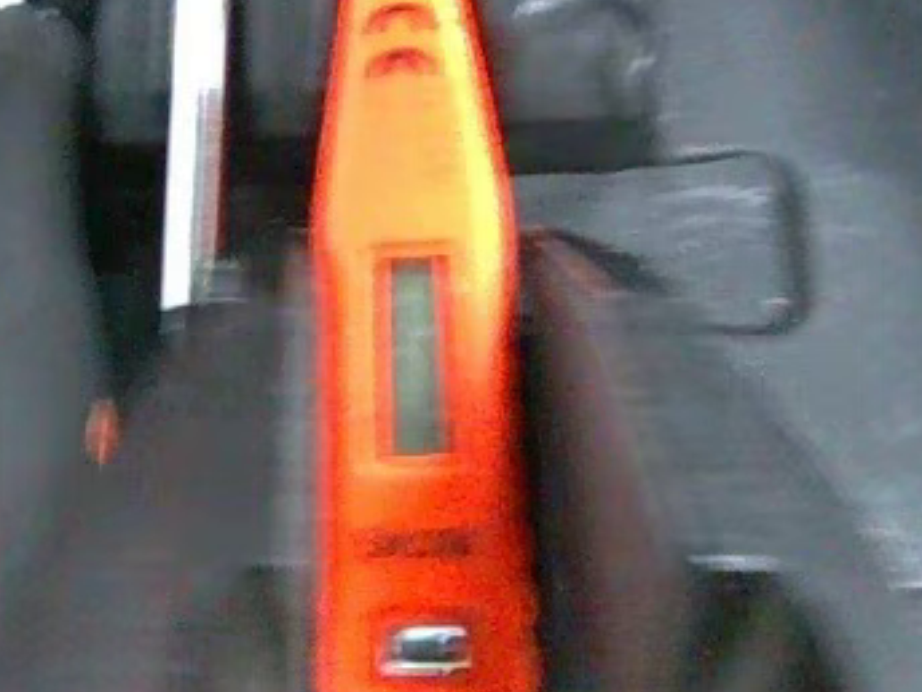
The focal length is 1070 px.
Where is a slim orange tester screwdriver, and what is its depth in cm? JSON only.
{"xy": [424, 588], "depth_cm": 8.2}
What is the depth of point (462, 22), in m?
0.093
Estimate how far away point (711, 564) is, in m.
0.061
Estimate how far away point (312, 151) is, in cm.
9.7
